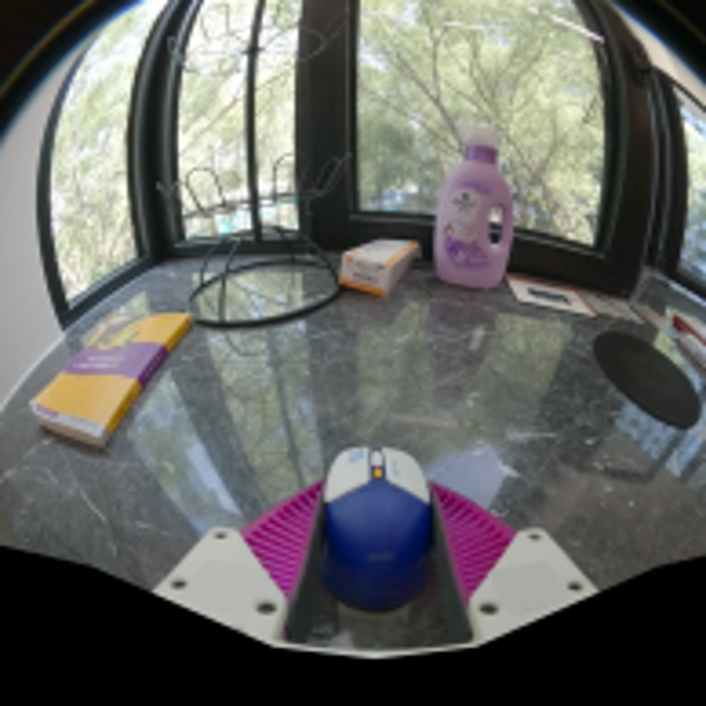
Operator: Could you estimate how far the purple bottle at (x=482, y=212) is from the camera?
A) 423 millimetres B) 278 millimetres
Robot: A) 423 millimetres
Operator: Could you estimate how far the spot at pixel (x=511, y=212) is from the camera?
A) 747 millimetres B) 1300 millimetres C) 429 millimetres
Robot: C) 429 millimetres
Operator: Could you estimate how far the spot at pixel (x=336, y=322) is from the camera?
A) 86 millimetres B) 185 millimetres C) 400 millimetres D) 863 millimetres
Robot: C) 400 millimetres
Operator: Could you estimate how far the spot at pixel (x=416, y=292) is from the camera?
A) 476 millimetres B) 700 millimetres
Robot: A) 476 millimetres
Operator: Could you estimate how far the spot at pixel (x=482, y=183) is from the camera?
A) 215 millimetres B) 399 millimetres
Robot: B) 399 millimetres
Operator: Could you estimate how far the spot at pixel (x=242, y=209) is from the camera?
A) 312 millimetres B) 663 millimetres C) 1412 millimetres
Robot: B) 663 millimetres
